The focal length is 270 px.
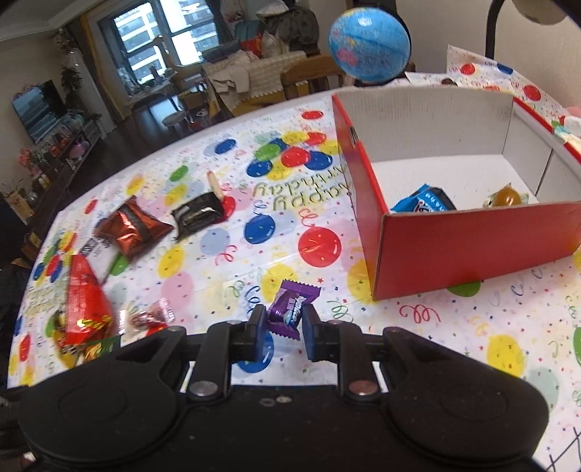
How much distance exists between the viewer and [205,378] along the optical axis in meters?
0.061

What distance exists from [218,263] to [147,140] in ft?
9.914

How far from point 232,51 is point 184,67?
1.913m

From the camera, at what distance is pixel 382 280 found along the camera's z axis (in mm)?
203

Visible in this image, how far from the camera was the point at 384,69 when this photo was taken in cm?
33.5

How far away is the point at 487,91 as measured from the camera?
0.243m

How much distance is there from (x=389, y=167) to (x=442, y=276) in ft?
0.622

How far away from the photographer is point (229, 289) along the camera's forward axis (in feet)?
0.885

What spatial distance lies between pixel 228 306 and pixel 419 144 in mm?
319

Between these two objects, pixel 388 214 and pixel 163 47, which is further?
pixel 163 47

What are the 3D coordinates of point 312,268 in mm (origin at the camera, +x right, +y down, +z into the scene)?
(26, 21, 265)

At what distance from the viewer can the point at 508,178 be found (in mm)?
281

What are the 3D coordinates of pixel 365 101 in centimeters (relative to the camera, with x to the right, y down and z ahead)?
(9.7, -17.6, 28.1)

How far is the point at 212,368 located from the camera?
0.066m

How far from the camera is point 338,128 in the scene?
294 mm

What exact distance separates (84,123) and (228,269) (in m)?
4.369

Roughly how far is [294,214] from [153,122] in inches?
144.29

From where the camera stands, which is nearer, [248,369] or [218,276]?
[248,369]

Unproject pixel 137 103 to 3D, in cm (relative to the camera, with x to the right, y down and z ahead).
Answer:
(-182.3, -178.4, 263.1)

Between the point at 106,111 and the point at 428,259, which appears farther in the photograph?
the point at 106,111

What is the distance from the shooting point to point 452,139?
30.7 centimetres

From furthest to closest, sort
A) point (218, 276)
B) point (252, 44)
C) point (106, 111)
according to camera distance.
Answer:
1. point (106, 111)
2. point (252, 44)
3. point (218, 276)

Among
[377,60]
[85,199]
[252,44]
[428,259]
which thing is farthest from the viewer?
[252,44]
